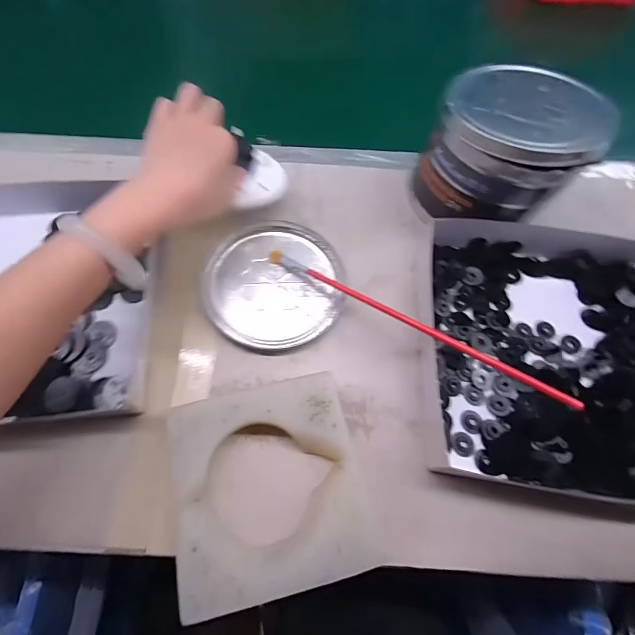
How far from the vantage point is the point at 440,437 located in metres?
0.297

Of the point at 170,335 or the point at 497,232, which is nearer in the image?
the point at 170,335

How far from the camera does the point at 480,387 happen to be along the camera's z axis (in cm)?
31.7

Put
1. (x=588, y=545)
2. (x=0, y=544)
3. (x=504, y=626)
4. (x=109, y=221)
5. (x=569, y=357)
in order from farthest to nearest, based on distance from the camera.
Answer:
(x=504, y=626) → (x=569, y=357) → (x=588, y=545) → (x=0, y=544) → (x=109, y=221)

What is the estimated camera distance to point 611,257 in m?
0.366

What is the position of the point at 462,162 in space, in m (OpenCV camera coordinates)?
(0.119, -0.131, 0.304)

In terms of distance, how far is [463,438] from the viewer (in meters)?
0.301

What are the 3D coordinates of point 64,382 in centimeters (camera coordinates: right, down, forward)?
(-19.9, 5.0, 27.0)

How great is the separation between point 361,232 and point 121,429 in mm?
278

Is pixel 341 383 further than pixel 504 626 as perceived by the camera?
No

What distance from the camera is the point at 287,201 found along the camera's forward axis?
368mm

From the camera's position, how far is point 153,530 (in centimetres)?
25.3

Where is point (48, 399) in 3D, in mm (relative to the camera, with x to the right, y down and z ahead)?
(-206, 62, 264)

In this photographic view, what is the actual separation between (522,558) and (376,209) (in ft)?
1.002

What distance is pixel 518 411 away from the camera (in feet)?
1.020

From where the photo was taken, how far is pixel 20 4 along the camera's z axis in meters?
1.180

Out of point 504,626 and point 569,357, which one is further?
point 504,626

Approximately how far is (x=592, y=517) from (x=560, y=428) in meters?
0.060

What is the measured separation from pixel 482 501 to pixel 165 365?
0.260 m

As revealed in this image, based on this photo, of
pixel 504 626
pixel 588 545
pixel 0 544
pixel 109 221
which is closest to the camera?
pixel 109 221

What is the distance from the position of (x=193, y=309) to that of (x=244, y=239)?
0.086 m

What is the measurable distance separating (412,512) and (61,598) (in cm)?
37.4

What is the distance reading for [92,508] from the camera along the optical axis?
0.251 m
